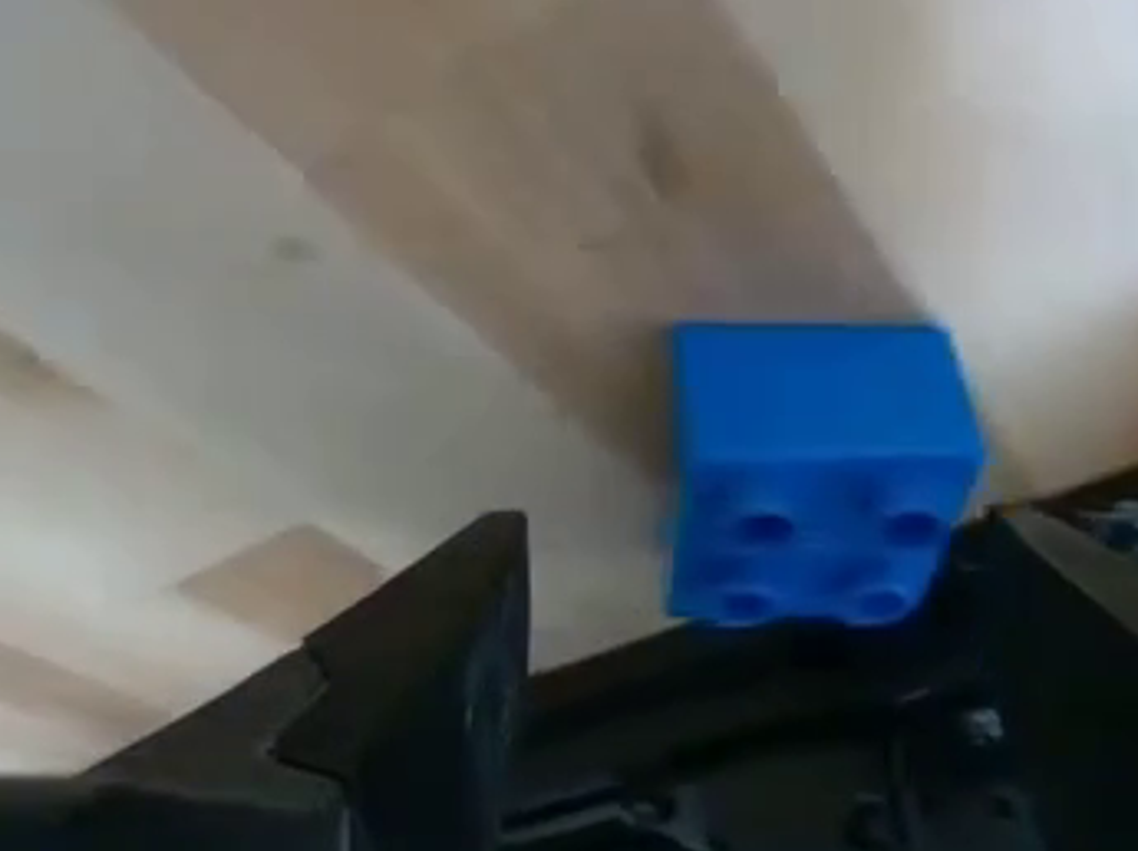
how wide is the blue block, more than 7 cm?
no

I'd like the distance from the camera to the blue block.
12 cm

